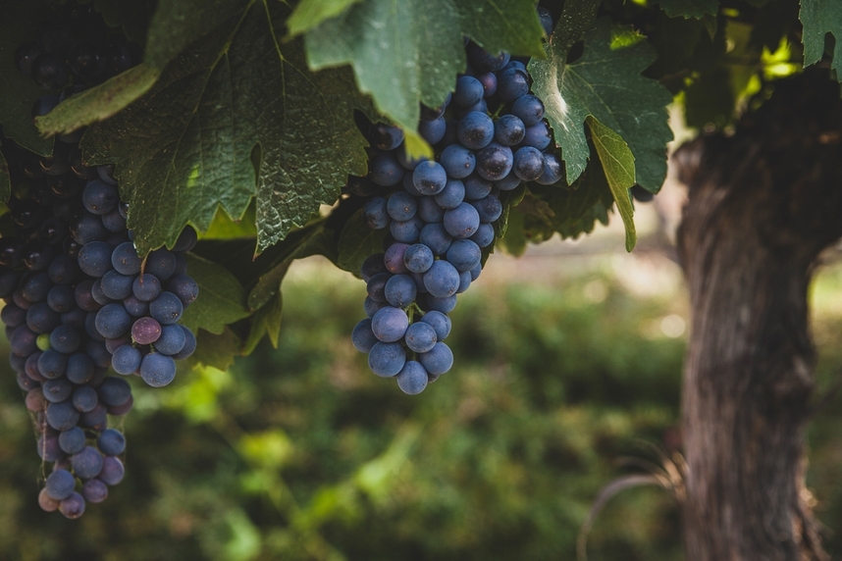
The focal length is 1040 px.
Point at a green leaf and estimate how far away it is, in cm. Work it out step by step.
Pixel: (605, 102)
Endpoints: (551, 37), (664, 175)
Size in the image = √((664 − 551)² + (175 − 37)²) = 178 px
True size ≈ 8.1 cm
Depth = focal length × true size ÷ size in the image = 1040 × 8.1 ÷ 178 = 47.3 cm
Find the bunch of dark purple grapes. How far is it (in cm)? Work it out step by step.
Pixel: (446, 211)
Endpoints: (381, 376), (543, 11)
Size in the image = √((543 − 381)² + (376 − 11)²) = 399 px
True size ≈ 15.9 cm
Depth = focal length × true size ÷ size in the image = 1040 × 15.9 ÷ 399 = 41.4 cm
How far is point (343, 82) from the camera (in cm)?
40.4
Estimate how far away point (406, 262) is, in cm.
41.1
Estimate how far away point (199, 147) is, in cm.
41.3
